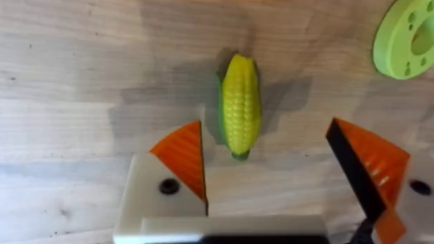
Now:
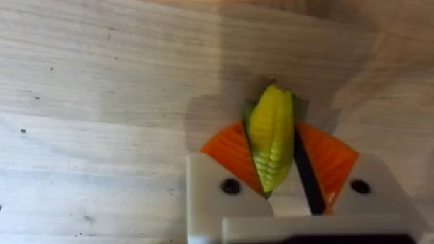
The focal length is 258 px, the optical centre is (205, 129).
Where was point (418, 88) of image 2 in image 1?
[338, 55]
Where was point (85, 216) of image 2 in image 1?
[62, 211]
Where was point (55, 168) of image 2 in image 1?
[30, 157]
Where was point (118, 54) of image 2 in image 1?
[98, 30]
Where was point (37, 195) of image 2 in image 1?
[8, 192]
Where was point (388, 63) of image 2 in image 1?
[317, 36]
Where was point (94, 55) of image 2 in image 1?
[74, 32]
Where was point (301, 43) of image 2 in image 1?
[254, 19]
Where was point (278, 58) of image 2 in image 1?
[237, 33]
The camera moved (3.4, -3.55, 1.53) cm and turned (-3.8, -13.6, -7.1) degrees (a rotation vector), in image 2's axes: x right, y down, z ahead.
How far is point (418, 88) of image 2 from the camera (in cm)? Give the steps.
Same point in image 1: (338, 55)
Lens distortion: small
With the camera's turn undone = (338, 55) rotated by (3.8, 13.6, 7.1) degrees = (444, 46)
Shift in y = 46 − 88 = -42 px
Pixels from centre = 46 − 129 = -83 px
Depth = (focal length × move down − pixels from centre × move ahead) / shift = (258 × (-3.55) − (-83) × 1.53) / (-42) = (-915.9 − (-126.99)) / (-42) = -788.91 / (-42) = 18.8 cm
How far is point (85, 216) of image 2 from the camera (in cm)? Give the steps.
Same point in image 1: (62, 211)
Lens distortion: small
With the camera's turn undone = (62, 211) rotated by (3.8, 13.6, 7.1) degrees = (129, 173)
Shift in x = 129 − 85 = 44 px
Pixels from centre = 129 − 205 = -76 px
Depth = (focal length × move right − pixels from centre × move ahead) / shift = (258 × 3.4 − (-76) × 1.53) / 44 = (877.2 − (-116.28)) / 44 = 993.48 / 44 = 22.6 cm
